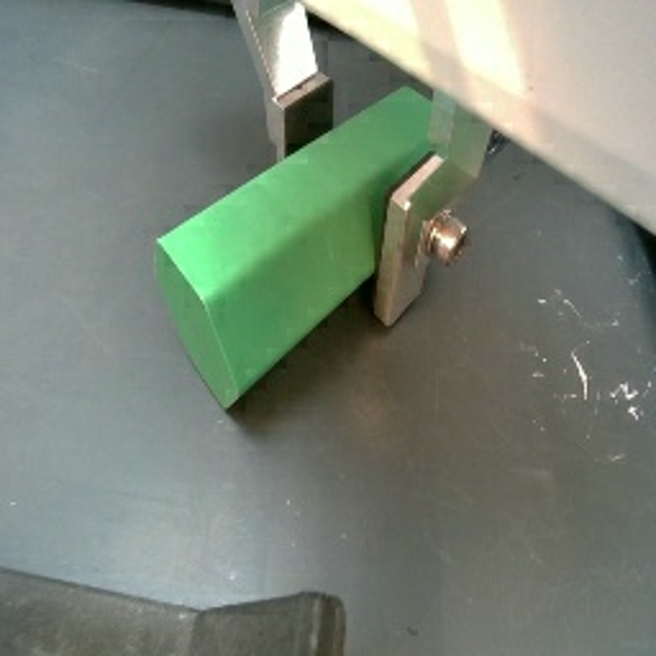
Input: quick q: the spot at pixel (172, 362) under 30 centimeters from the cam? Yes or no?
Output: yes
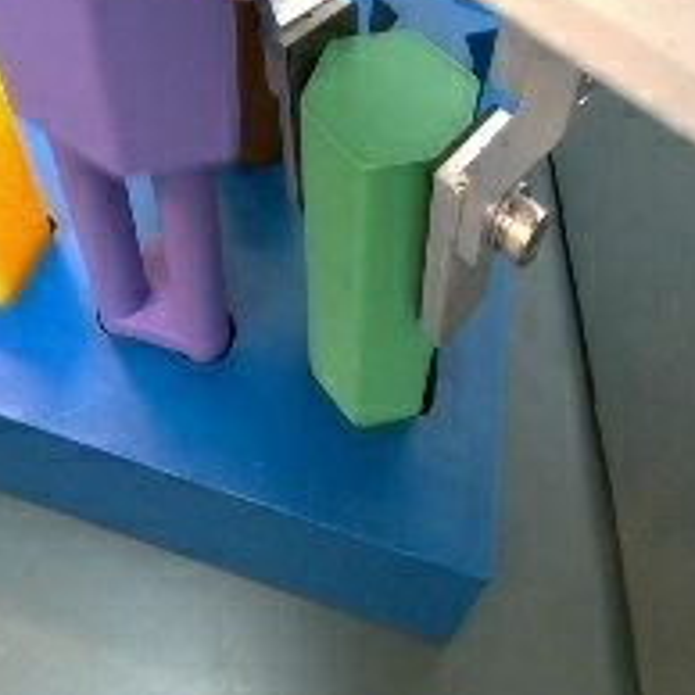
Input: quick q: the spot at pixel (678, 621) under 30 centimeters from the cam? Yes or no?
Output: yes
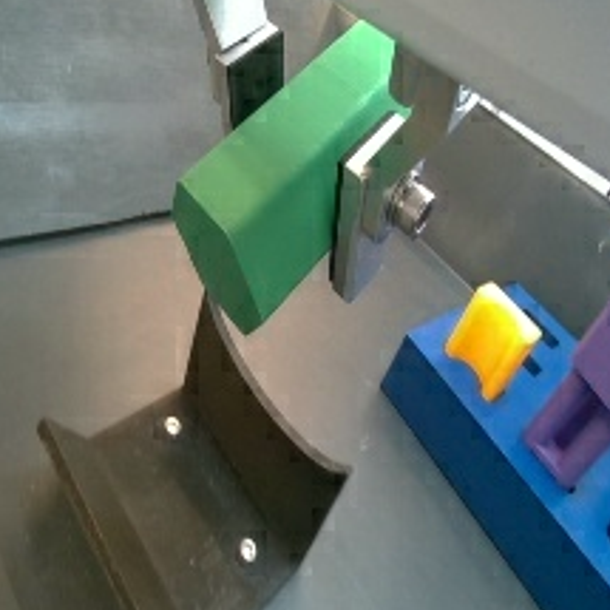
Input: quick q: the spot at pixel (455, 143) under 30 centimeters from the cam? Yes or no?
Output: no
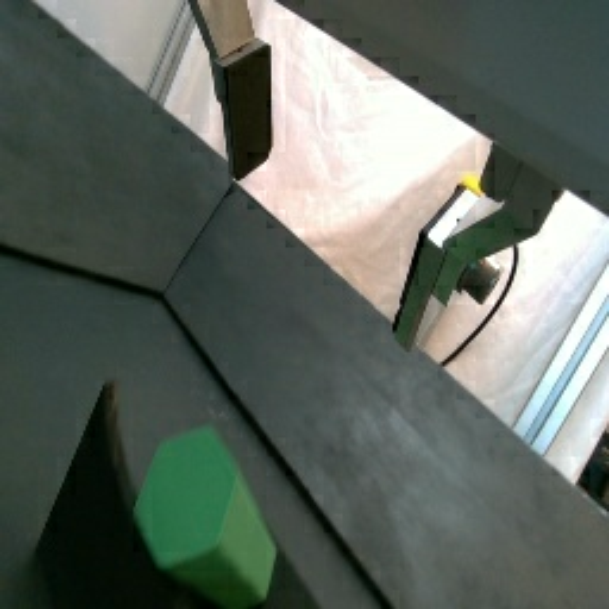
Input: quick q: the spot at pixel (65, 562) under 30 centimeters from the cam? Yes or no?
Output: yes
